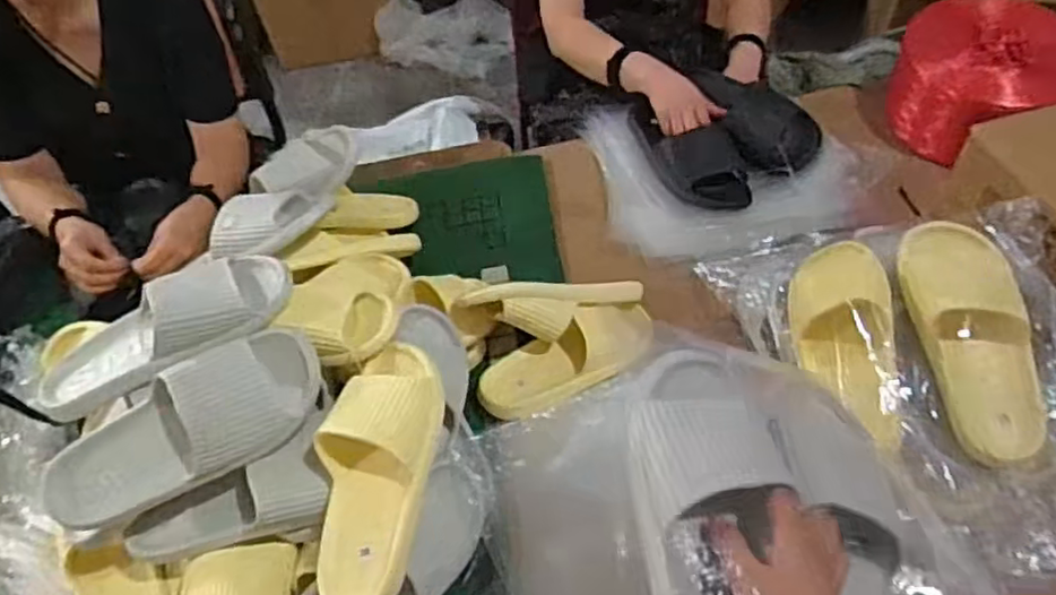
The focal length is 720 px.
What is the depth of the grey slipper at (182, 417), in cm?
72.1
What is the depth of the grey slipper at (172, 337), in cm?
74.1
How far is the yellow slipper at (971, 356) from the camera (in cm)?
73.1
